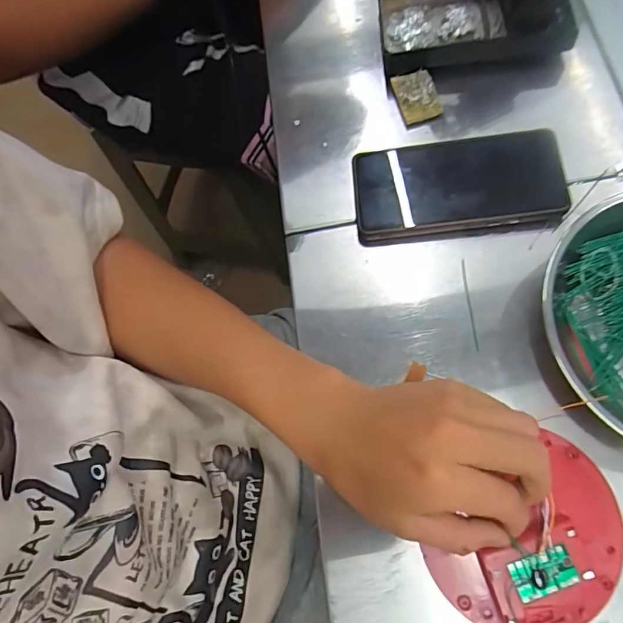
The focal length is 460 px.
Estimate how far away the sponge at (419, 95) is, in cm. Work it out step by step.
Edges: (407, 73), (426, 123)
Physical size: about 4.6 cm
Size in the image = sqrt((426 - 407)^2 + (123 - 73)^2) = 53 px
Distance from the camera = focal length * physical size / size in the image = 460 * 4.6 / 53 = 39.9 cm
